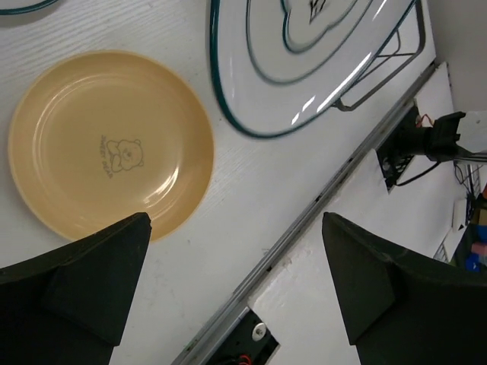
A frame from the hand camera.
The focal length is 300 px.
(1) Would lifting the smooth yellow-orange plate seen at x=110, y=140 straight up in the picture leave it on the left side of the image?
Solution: yes
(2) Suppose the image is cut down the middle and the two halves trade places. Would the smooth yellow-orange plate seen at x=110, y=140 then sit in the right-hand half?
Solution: yes
